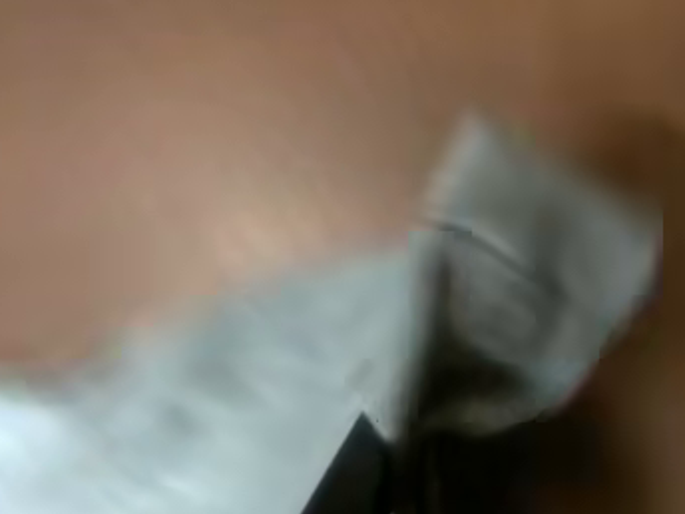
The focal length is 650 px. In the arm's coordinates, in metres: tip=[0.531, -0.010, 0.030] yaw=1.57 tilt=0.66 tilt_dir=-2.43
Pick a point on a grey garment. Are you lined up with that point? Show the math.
Grey garment: pixel (144, 459)
Where the gripper would land if lowered straight down: (488, 390)
Offset right in the picture ~ -0.100 m
Offset up in the picture ~ -0.031 m
Picture right, in the arm's axes = (cos(yaw), sin(yaw)) = (cos(1.57), sin(1.57)) = (0.001, 1.000)
Picture up, in the arm's axes = (-sin(yaw), cos(yaw)) = (-1.000, 0.001)
Move = offset right * picture right + offset up * picture up = -0.100 * (0.001, 1.000) + (-0.031) * (-1.000, 0.001) = (0.031, -0.100) m
New position = tip + move = (0.531, -0.010) + (0.031, -0.100) = (0.562, -0.110) m
Distance to move = sqrt(0.031**2 + (-0.100)**2) = 0.105 m
Lined up (within 0.02 m)? 0.105 >= 0.02, so no
